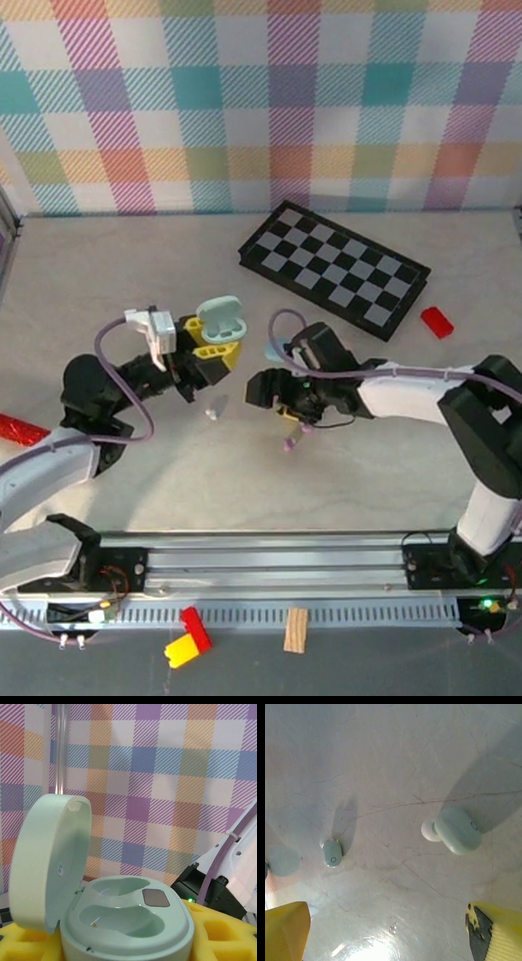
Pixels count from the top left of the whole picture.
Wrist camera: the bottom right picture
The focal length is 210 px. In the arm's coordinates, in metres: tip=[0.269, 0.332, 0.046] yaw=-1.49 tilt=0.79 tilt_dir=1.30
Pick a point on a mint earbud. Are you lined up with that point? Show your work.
Mint earbud: pixel (457, 829)
Spot straight below the gripper: (430, 886)
Gap right in the picture: about 0.020 m
Gap up in the picture: about 0.037 m
Picture right, in the arm's axes = (cos(yaw), sin(yaw)) = (cos(-1.49), sin(-1.49)) = (0.081, -0.997)
Picture up, in the arm's axes = (-sin(yaw), cos(yaw)) = (0.997, 0.081)
Move = gap right * picture right + gap up * picture up = 0.020 * (0.081, -0.997) + 0.037 * (0.997, 0.081) = (0.039, -0.017) m
Goal = tip + move = (0.269, 0.332) + (0.039, -0.017) = (0.308, 0.315) m
Distance to move = sqrt(0.039^2 + (-0.017)^2) = 0.043 m
Lined up (within 0.02 m)? 0.043 >= 0.02, so no
